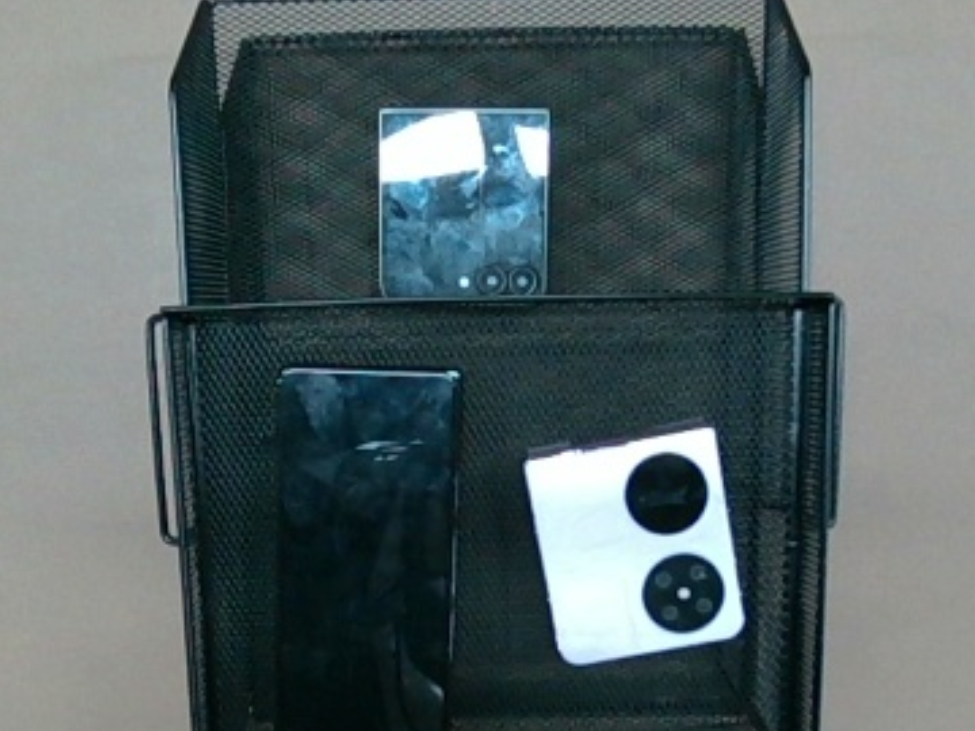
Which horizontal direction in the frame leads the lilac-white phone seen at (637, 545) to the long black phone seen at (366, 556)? left
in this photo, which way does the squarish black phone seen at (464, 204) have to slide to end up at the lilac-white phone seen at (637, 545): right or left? right
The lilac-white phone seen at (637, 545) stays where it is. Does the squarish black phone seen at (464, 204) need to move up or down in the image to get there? down
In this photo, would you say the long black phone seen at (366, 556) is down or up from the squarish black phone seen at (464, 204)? down
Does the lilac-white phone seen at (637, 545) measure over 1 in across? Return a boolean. True
